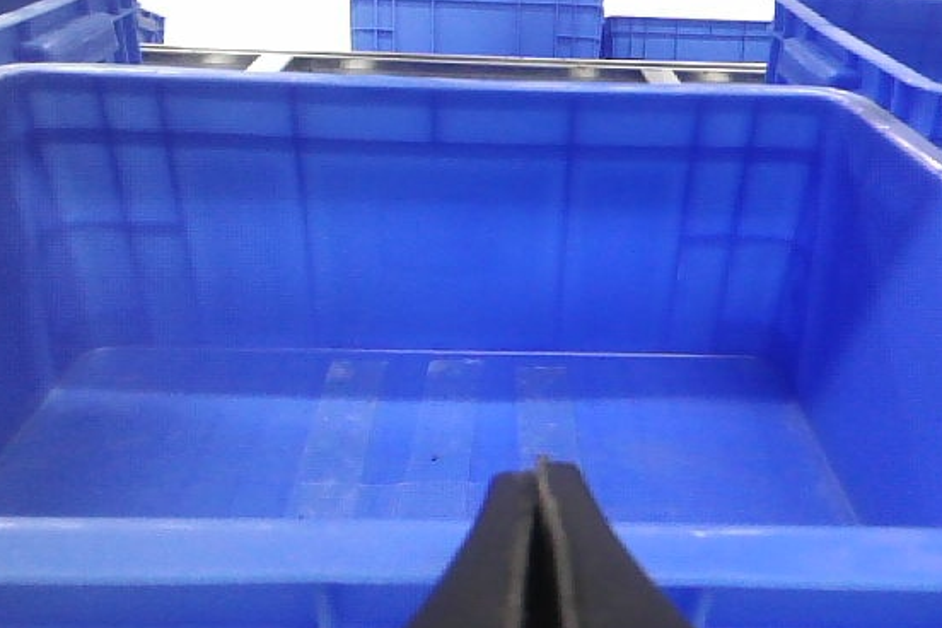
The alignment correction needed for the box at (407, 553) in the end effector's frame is 2 cm to the left and 2 cm down.
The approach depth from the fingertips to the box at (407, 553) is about 2 cm.
